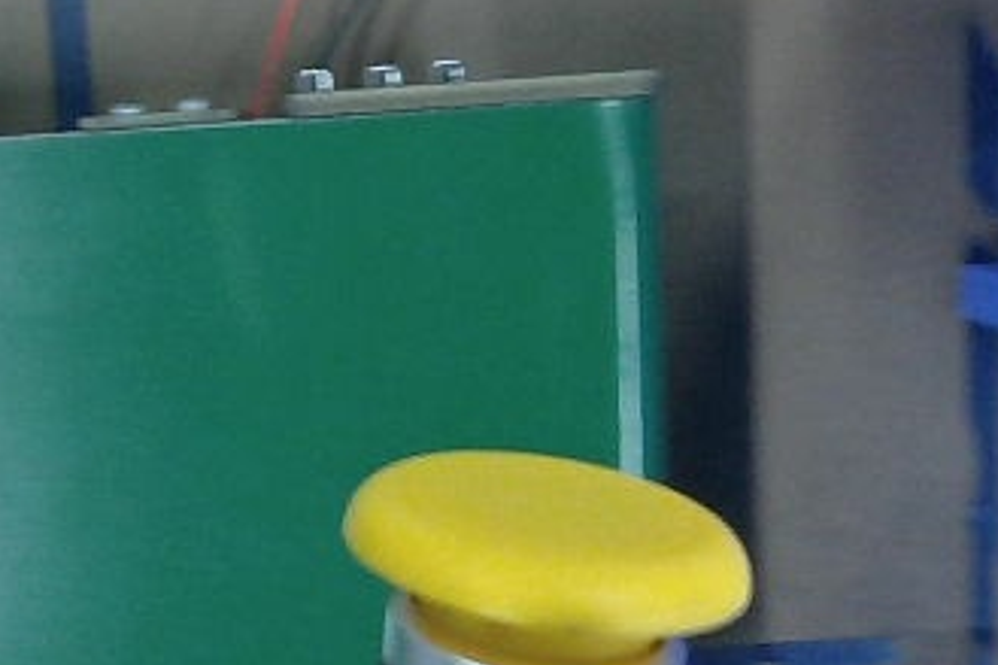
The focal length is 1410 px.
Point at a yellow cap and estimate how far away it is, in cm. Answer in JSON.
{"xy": [544, 563], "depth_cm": 14.1}
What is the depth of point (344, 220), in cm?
30.7
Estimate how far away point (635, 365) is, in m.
0.31
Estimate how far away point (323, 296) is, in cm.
30.9
